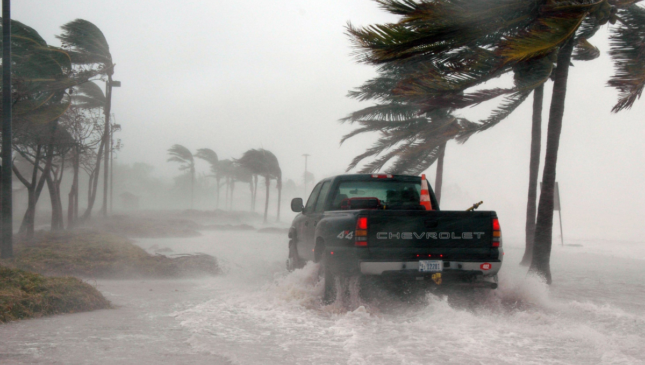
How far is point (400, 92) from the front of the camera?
32.8 ft

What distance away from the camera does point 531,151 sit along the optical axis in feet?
44.7

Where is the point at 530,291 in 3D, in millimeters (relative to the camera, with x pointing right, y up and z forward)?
(2750, -1437, 6781)

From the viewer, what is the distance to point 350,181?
26.2 ft

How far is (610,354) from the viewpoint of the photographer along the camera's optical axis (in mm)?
4617

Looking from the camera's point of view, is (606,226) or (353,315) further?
(606,226)

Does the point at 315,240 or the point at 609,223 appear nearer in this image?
the point at 315,240

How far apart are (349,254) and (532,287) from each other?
258 centimetres

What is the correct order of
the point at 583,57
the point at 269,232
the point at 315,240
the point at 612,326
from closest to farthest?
1. the point at 612,326
2. the point at 315,240
3. the point at 583,57
4. the point at 269,232

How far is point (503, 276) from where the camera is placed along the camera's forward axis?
7.01 m

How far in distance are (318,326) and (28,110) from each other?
12.8 m

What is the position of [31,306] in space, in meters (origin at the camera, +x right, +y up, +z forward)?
(-3.56, -1.51, 6.28)

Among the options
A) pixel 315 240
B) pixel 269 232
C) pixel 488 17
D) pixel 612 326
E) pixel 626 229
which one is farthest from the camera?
pixel 626 229

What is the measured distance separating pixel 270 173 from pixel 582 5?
39310 mm

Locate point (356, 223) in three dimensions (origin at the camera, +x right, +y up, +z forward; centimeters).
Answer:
(40, -49, 614)

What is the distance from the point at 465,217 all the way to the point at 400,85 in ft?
14.6

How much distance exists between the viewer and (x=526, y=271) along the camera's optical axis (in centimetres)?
1261

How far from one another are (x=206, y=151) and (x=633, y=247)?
54104 mm

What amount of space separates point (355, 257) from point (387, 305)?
38.9 inches

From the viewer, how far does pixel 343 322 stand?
19.6ft

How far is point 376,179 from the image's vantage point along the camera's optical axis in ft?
25.8

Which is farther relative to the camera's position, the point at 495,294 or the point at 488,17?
the point at 488,17

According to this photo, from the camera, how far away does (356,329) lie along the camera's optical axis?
5.67 m
